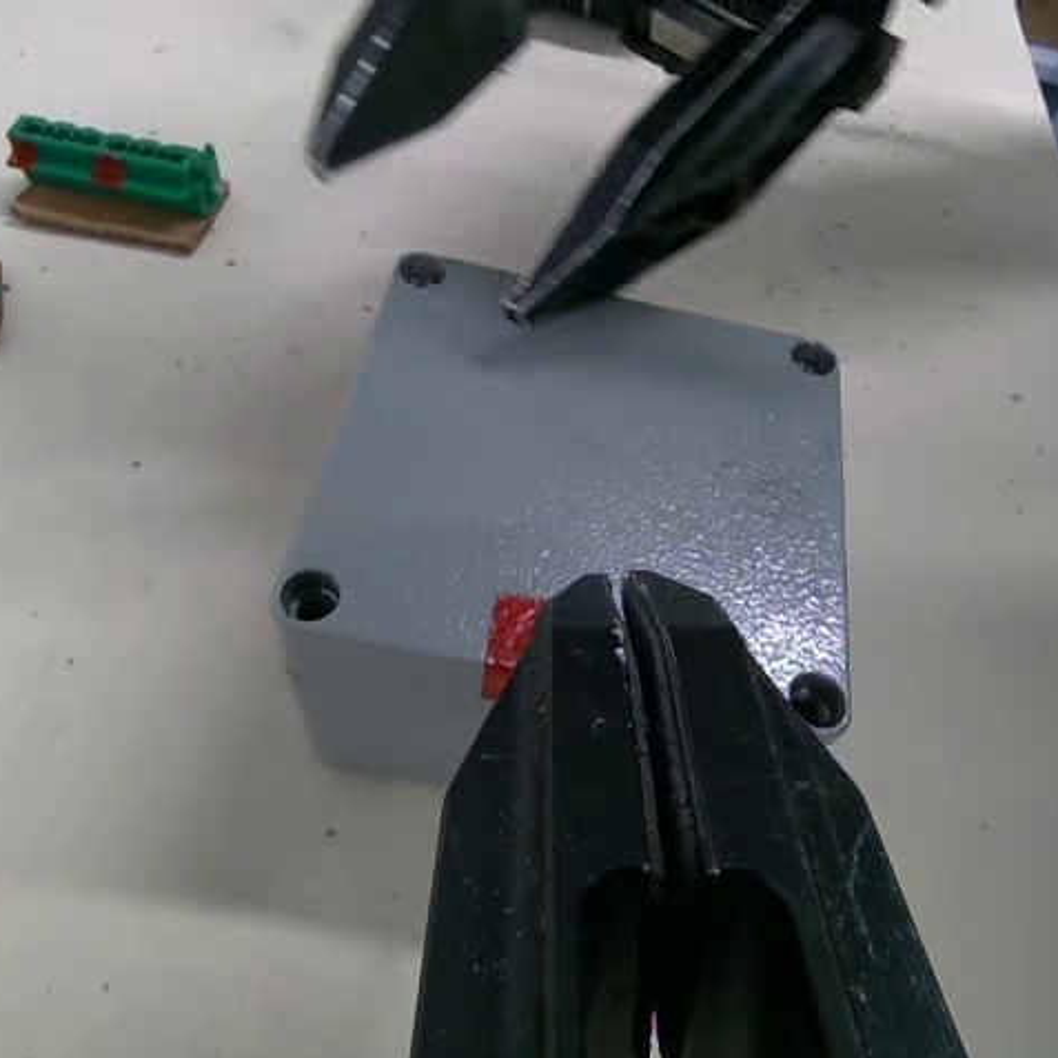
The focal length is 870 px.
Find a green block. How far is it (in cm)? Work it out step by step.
Position in the image: (58, 154)
Edges: (11, 149), (223, 183)
Apparent span = √((223 − 11)² + (183 − 149)²) = 215 px
Actual span ≈ 5.0 cm
Depth = focal length × actual span / apparent span = 870 × 5.0 / 215 = 20.2 cm
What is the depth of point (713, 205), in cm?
14.5
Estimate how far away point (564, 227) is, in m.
0.141
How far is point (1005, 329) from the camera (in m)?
0.246
